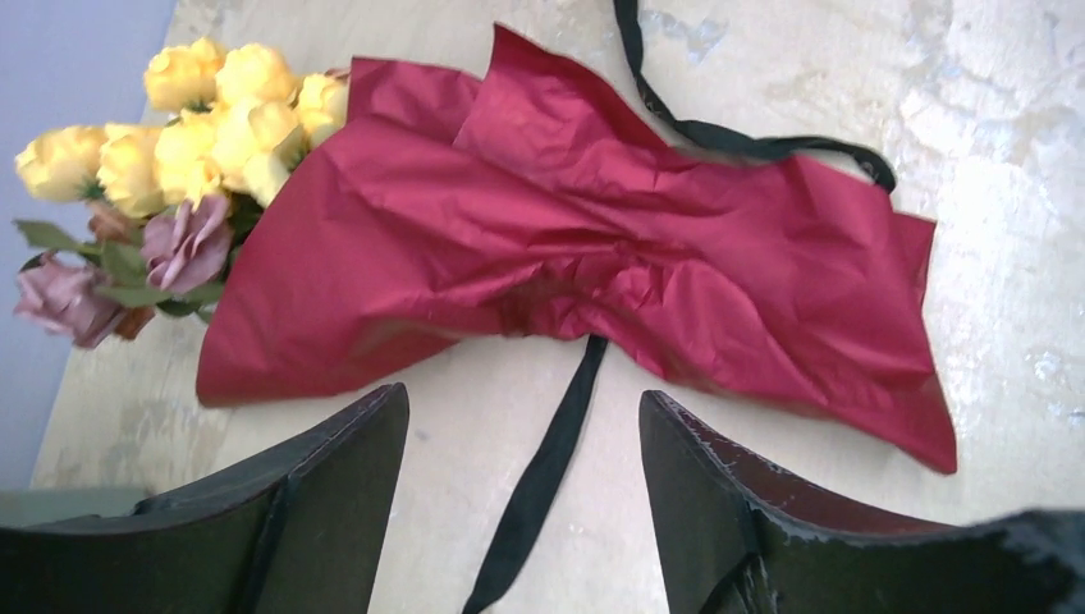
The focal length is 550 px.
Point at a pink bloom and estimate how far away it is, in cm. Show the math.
Position in the image: (186, 239)
Edge pixels: (180, 207), (197, 286)
Size in pixels = √((197 − 180)² + (286 − 207)²) = 81 px
True size ≈ 4.1 cm
Depth = focal length × true size ÷ size in pixels = 550 × 4.1 ÷ 81 = 27.8 cm
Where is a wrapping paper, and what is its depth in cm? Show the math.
Position in the image: (495, 211)
Edge pixels: (269, 209), (925, 268)
Size in pixels = √((925 − 269)² + (268 − 209)²) = 659 px
True size ≈ 33.1 cm
Depth = focal length × true size ÷ size in pixels = 550 × 33.1 ÷ 659 = 27.6 cm
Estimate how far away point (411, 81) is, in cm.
30.2
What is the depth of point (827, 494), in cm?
8.1
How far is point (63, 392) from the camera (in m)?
0.45
